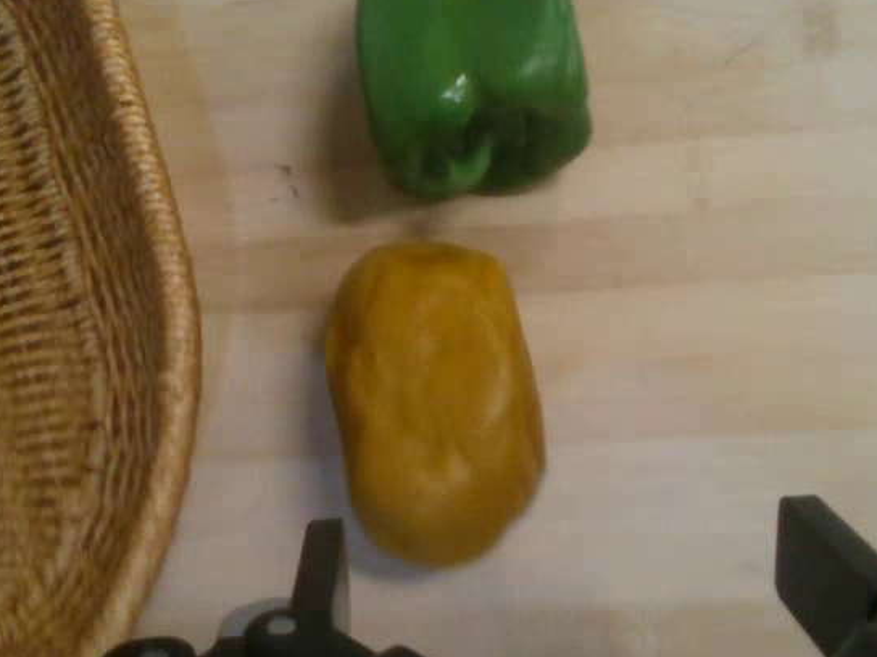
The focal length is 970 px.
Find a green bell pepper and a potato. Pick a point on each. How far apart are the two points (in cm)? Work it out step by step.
Green bell pepper: pixel (473, 81), depth ≈ 27.2 cm
Potato: pixel (434, 396), depth ≈ 26.3 cm
Offset in the image plane ≈ 8.9 cm
Depth offset = 27.2 - 26.3 = 0.9 cm
Distance = sqrt(offset in the image plane^2 + depth offset^2) = sqrt(8.9^2 + 0.9^2) = 8.9 cm
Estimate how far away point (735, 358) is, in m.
0.30
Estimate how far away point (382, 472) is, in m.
0.26
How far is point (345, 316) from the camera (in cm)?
27.9
